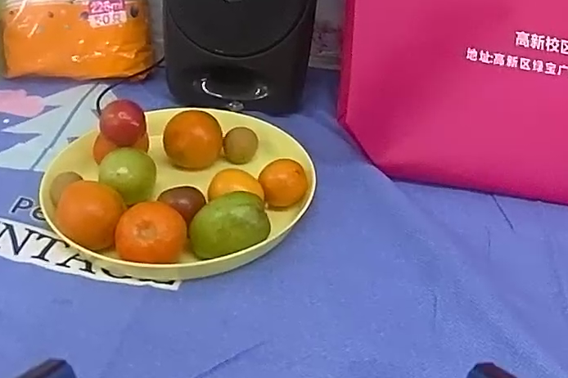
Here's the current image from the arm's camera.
[INFO] camera range to the green fruit @ (227, 226): 0.343m
[INFO] true width of the green fruit @ (227, 226): 0.032m
[INFO] lens-to-yellow plate distance: 0.454m
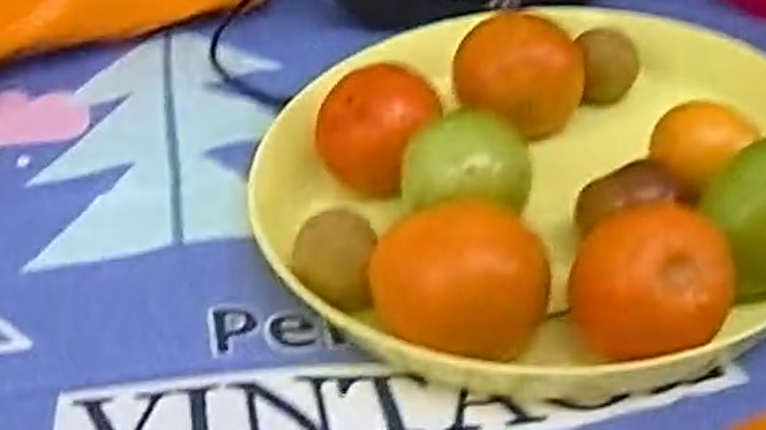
[INFO] camera range to the orange @ (455, 274): 0.237m
[INFO] true width of the orange @ (455, 274): 0.044m
[INFO] lens-to-yellow plate distance: 0.354m
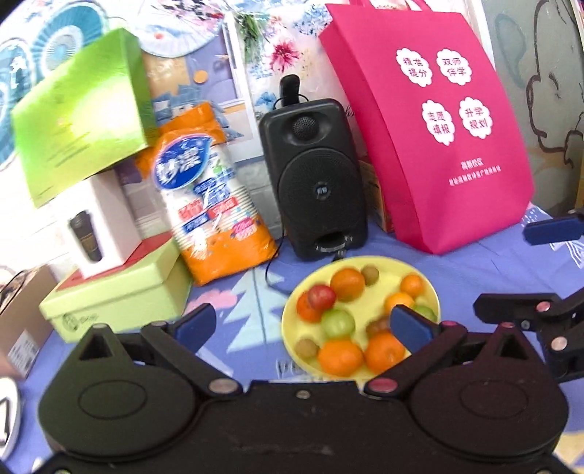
[INFO] camera range to the black speaker: 0.351m
[INFO] true width of the black speaker: 0.123m
[INFO] lens-to-pink bag distance: 0.334m
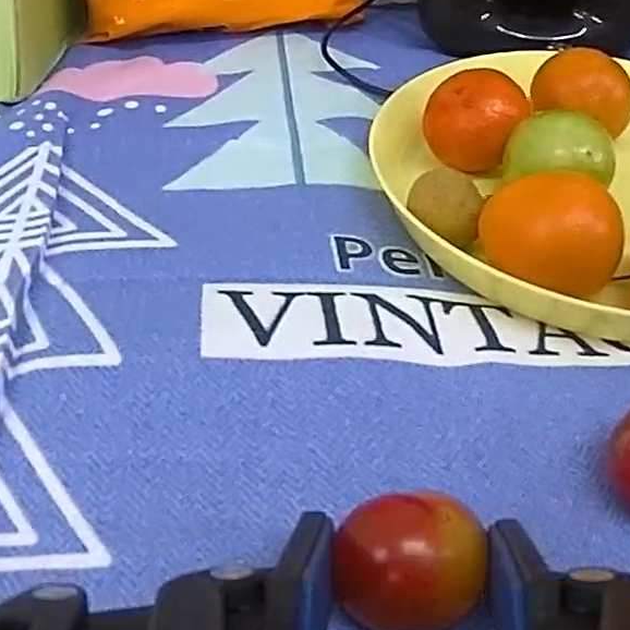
[INFO] camera range to the orange @ (546, 229): 0.233m
[INFO] lens-to-red fruit @ (413, 554) distance: 0.139m
